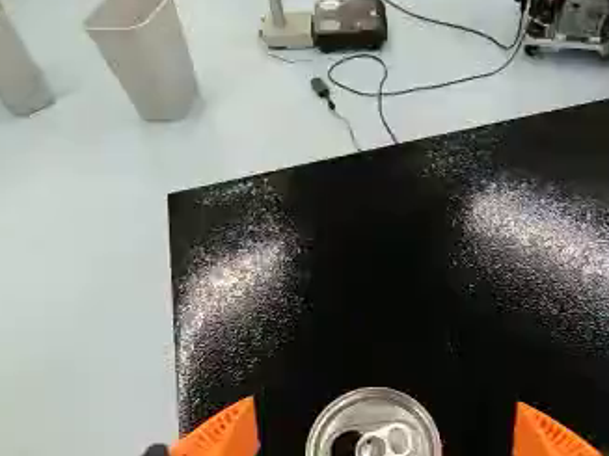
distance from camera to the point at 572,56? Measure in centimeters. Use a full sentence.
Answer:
The point at 572,56 sits 209.1 cm from the camera.
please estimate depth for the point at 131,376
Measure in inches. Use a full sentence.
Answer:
The distance between the lens and the point at 131,376 is 50.3 in.
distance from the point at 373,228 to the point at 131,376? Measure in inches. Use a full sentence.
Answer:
Measured in 3D, the distance from the point at 373,228 to the point at 131,376 is 43.8 in.
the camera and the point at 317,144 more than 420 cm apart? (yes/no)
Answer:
no
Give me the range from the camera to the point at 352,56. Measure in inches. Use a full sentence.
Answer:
In camera coordinates, the point at 352,56 has a depth of 92.1 in.
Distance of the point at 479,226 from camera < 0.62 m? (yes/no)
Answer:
yes
